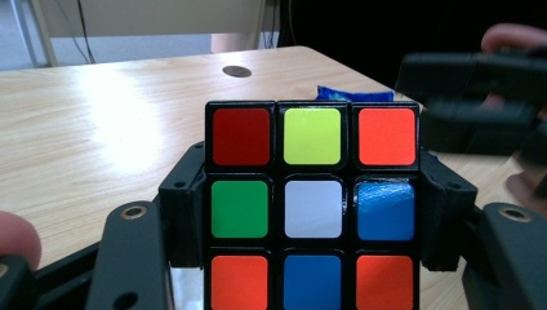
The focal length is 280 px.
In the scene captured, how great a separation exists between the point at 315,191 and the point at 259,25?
6.422ft

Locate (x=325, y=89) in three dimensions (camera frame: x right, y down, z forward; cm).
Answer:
(7.5, -9.3, 40.0)

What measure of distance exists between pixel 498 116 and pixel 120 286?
0.467ft

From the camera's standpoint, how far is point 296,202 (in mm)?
77

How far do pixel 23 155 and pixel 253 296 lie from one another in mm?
276

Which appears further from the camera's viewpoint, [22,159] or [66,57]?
[66,57]

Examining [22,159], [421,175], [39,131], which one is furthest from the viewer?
[39,131]

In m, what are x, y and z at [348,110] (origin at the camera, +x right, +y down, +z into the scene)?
(0.021, -0.012, 0.077)

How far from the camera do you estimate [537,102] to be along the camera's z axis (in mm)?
158

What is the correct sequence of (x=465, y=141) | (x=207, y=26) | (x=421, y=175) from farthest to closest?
(x=207, y=26)
(x=465, y=141)
(x=421, y=175)

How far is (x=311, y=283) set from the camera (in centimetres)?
7.8

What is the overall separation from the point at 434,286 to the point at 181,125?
288mm

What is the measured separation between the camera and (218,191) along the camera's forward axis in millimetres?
79

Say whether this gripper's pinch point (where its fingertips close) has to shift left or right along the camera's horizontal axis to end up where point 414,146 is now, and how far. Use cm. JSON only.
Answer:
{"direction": "right", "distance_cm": 3.0}

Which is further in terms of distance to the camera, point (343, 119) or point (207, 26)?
point (207, 26)

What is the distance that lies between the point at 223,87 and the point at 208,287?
37.3 cm

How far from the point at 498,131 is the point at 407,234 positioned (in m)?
0.07

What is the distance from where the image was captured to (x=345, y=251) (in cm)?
7.7

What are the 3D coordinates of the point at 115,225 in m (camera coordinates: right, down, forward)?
(-0.037, 0.016, 0.065)

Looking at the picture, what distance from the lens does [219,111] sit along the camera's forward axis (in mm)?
78

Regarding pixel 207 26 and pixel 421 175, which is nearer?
pixel 421 175

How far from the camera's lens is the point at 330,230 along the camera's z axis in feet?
0.25

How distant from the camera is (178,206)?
7.3 cm

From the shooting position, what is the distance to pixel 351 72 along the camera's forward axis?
0.57 meters

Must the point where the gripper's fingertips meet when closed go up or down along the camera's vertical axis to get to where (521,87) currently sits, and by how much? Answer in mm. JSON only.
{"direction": "up", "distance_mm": 46}

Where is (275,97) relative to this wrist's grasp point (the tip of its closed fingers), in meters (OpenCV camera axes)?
(-0.006, -0.094, 0.308)

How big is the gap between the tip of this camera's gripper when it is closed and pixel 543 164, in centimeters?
10.2
